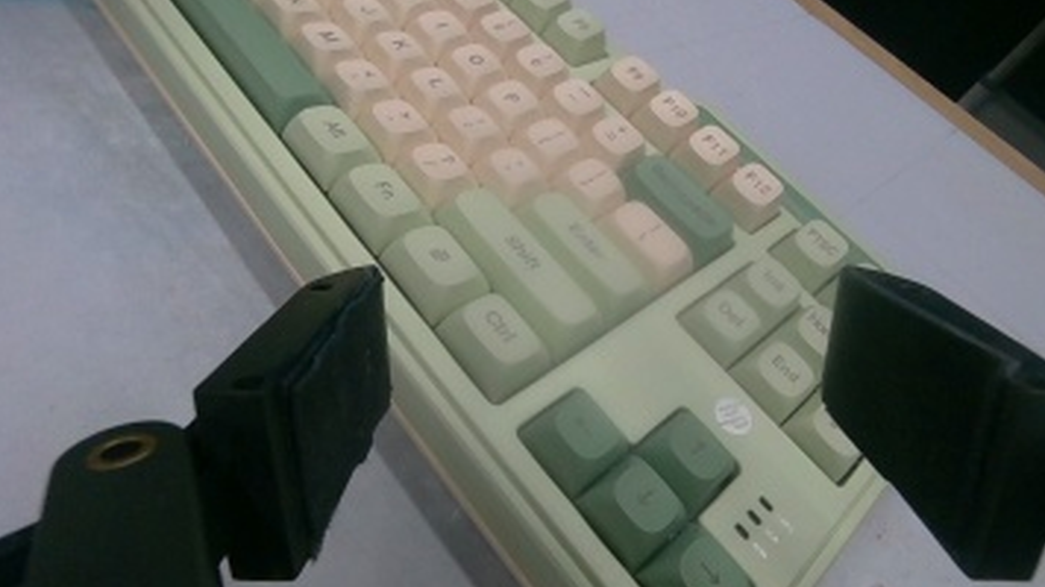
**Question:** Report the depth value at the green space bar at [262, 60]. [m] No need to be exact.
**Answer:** around 0.17m

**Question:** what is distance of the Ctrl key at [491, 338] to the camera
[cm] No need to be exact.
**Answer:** around 14cm

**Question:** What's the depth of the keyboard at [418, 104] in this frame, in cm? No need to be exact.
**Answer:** around 19cm

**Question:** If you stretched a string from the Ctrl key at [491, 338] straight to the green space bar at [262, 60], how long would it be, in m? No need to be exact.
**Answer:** around 0.10m

